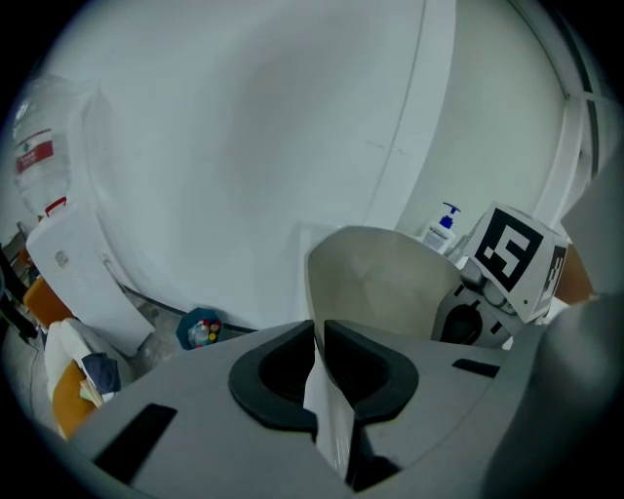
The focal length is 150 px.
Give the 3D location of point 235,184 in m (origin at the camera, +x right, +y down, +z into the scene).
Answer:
(-0.187, -0.153, 0.308)

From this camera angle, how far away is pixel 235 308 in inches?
23.18

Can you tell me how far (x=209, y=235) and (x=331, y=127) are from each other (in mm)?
427

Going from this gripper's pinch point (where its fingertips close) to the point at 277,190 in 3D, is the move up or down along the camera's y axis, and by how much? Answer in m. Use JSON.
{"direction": "up", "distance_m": 0.188}

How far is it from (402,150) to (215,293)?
2.562ft

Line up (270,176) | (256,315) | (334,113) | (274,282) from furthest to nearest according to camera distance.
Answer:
(256,315), (274,282), (270,176), (334,113)

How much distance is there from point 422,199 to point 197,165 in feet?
2.024

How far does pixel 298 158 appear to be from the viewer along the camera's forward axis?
0.281 metres

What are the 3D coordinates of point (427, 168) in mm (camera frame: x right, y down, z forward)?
(311, -223, 316)

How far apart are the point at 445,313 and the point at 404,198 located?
287 mm

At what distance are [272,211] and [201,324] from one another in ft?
2.269

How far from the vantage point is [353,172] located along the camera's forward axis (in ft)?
0.976

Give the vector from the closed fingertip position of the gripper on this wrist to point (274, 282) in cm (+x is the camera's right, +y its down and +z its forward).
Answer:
(-14.4, 6.0, 37.3)

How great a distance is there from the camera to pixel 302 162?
28.6cm

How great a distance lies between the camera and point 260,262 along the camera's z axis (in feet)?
1.426

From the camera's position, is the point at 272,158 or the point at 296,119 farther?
the point at 272,158

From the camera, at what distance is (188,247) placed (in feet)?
1.339

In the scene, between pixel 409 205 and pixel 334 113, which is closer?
pixel 334 113

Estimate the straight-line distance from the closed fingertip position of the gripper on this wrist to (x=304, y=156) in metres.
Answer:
0.302

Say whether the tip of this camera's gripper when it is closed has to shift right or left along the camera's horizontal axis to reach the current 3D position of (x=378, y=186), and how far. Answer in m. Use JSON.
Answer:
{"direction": "right", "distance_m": 0.142}

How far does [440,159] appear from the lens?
0.293 m

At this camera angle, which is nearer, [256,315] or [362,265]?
[362,265]

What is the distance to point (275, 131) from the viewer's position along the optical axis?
0.248 m

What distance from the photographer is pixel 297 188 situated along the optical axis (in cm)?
31.8

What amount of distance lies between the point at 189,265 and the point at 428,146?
81.8 centimetres

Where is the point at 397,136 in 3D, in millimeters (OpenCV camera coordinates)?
(178, -242, 247)

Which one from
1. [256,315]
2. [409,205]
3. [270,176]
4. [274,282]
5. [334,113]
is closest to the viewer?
[334,113]
